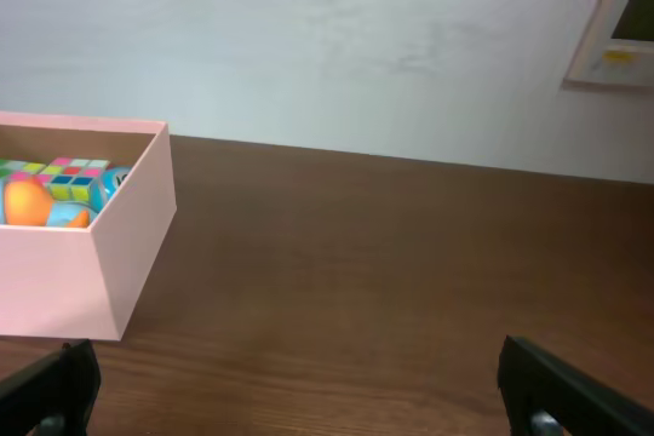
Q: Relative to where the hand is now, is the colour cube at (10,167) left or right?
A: left
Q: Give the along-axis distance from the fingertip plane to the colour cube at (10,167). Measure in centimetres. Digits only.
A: 29
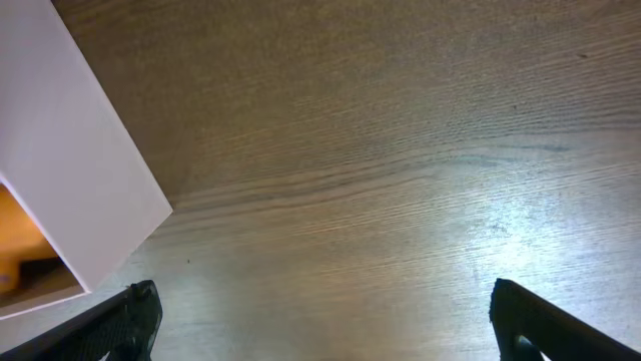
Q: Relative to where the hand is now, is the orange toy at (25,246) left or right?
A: left
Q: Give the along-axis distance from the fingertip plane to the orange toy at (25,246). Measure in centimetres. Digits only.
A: 12
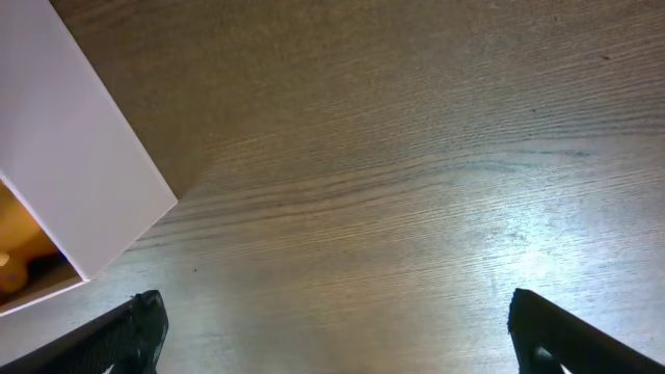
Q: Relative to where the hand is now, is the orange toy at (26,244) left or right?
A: left
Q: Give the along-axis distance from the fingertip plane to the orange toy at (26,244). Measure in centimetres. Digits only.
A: 13
